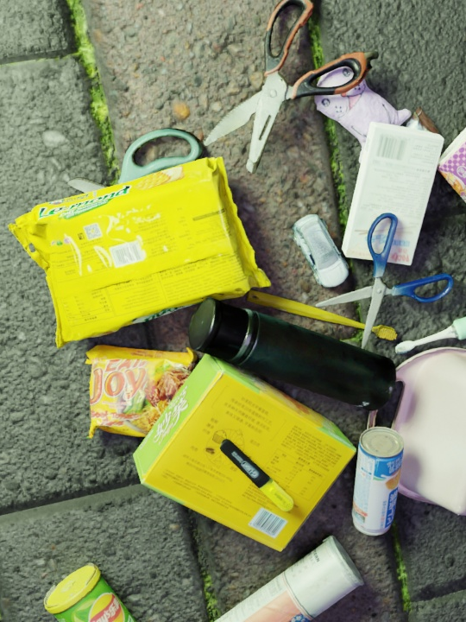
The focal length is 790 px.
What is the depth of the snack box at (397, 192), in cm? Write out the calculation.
Edge pixels: (397, 125), (369, 259)
True span parallel to the image plane ≈ 15.9 cm
Span in the image = √((397 − 369)² + (259 − 125)²) = 137 px
Depth = focal length × true span ÷ span in the image = 790 × 15.9 ÷ 137 = 91.7 cm
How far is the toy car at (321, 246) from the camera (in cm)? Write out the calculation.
Edge pixels: (302, 216), (339, 285)
True span parallel to the image plane ≈ 9.2 cm
Span in the image = √((339 − 302)² + (285 − 216)²) = 78 px
Depth = focal length × true span ÷ span in the image = 790 × 9.2 ÷ 78 = 93.2 cm
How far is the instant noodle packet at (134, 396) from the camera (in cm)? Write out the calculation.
Edge pixels: (85, 360), (195, 360)
True span parallel to the image plane ≈ 12.7 cm
Span in the image = 195 − 85 = 110 px
Depth = focal length × true span ÷ span in the image = 790 × 12.7 ÷ 110 = 91.2 cm
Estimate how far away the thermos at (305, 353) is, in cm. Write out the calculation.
Edge pixels: (189, 322), (394, 390)
True span parallel to the image plane ≈ 24.8 cm
Span in the image = √((394 − 189)² + (390 − 322)²) = 216 px
Depth = focal length × true span ÷ span in the image = 790 × 24.8 ÷ 216 = 90.7 cm
